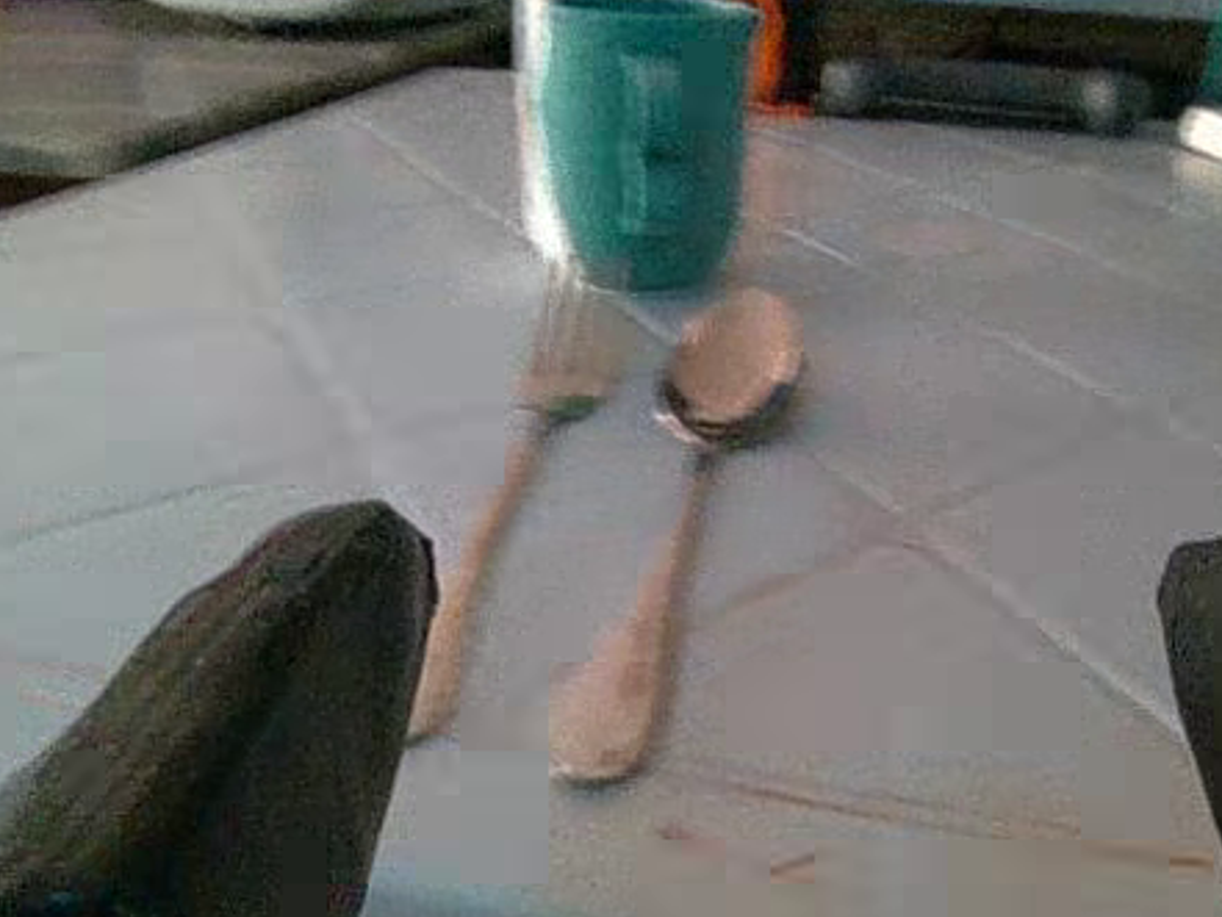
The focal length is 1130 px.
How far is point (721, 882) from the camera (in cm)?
17.2
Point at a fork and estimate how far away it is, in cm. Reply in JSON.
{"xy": [574, 361], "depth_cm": 33.9}
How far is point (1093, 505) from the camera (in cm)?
28.0
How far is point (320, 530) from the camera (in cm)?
8.9
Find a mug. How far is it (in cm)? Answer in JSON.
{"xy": [635, 84], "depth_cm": 33.9}
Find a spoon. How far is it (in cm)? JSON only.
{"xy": [730, 383], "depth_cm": 30.6}
